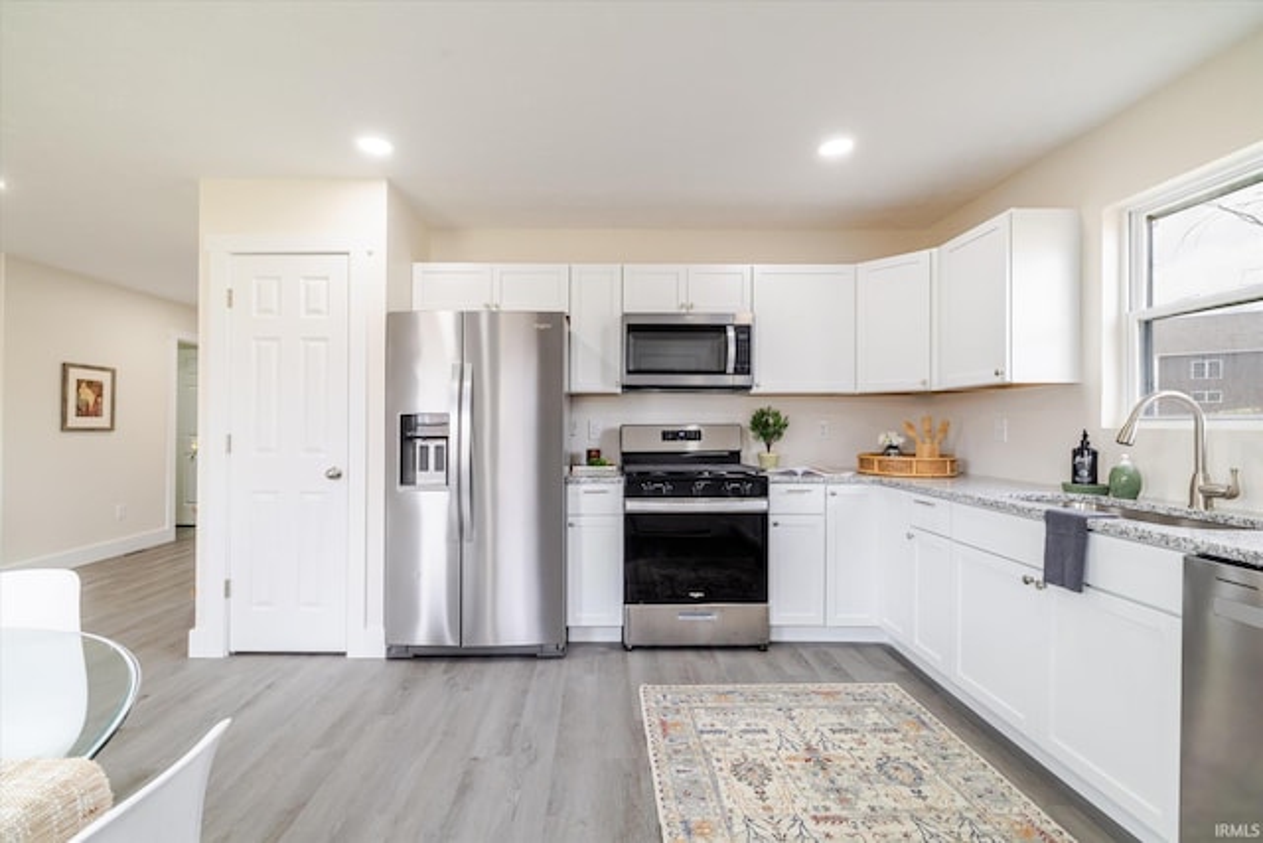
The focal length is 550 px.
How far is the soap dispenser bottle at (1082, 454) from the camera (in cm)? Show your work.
Endpoints: (1085, 430), (1084, 485)
Actual size ≈ 23.4 cm
Size in pixels = sqrt((1085 - 1084)^2 + (485 - 430)^2) = 55 px
Depth = focal length * actual size / size in pixels = 550 * 23.4 / 55 = 234.0 cm
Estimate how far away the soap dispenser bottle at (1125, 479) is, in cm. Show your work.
Endpoints: (1126, 453), (1126, 500)
Actual size ≈ 18.0 cm
Size in pixels = 500 - 453 = 47 px
Depth = focal length * actual size / size in pixels = 550 * 18.0 / 47 = 210.6 cm
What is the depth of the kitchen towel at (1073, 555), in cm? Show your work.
Endpoints: (1073, 510), (1073, 592)
Actual size ≈ 25.6 cm
Size in pixels = 592 - 510 = 82 px
Depth = focal length * actual size / size in pixels = 550 * 25.6 / 82 = 171.7 cm
